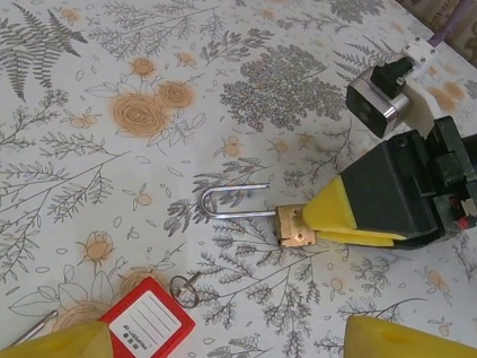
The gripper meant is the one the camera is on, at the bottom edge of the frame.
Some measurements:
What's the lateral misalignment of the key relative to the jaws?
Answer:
left by 0.018m
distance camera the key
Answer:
0.264m
